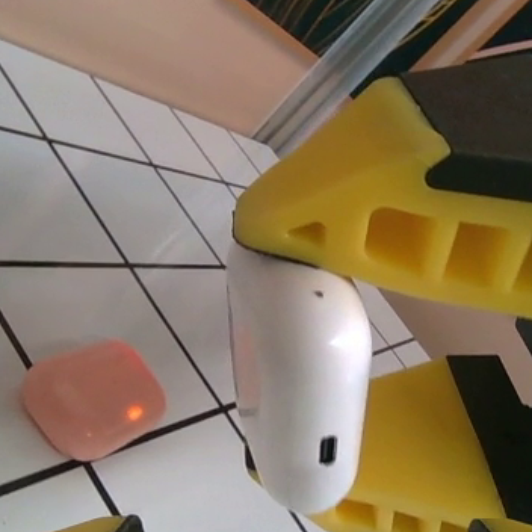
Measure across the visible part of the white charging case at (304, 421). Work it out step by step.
True size ≈ 4.5 cm
Opposite edges: (296, 263), (309, 514)
Size in pixels = √((309 - 296)² + (514 - 263)²) = 251 px
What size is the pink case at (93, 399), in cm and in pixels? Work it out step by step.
True size ≈ 4.4 cm
Opposite edges: (65, 353), (122, 447)
Size in pixels = √((122 - 65)² + (447 - 353)²) = 110 px
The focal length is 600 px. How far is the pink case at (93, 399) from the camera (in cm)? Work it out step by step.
Depth = focal length × true size / size in pixels = 600 × 4.4 / 110 = 24.0 cm
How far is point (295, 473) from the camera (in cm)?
10.3
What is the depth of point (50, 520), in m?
0.207
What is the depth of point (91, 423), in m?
0.225
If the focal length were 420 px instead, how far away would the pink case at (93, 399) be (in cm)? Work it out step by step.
Depth = focal length × true size / size in pixels = 420 × 4.4 / 110 = 16.8 cm
